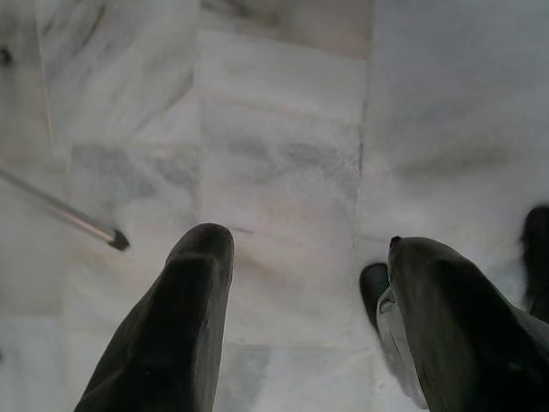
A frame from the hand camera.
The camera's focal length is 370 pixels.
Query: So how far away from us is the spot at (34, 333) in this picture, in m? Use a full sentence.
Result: The spot at (34, 333) sits 0.785 metres from the camera.
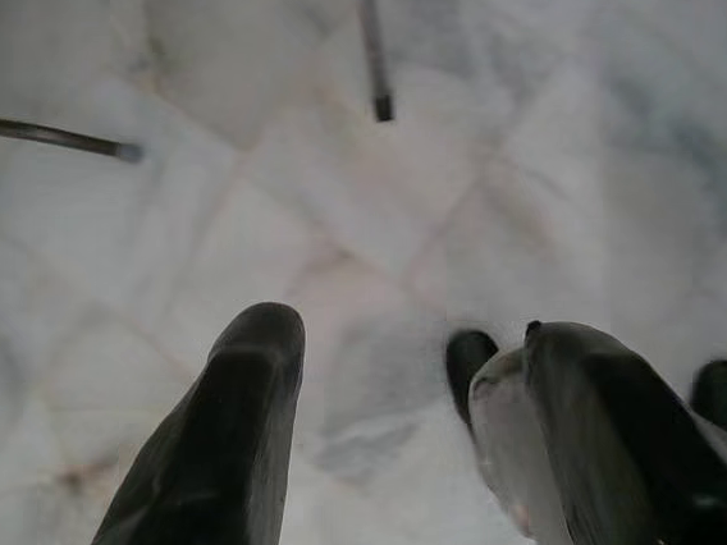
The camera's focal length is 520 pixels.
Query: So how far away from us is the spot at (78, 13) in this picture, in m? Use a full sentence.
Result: The spot at (78, 13) sits 0.868 metres from the camera.
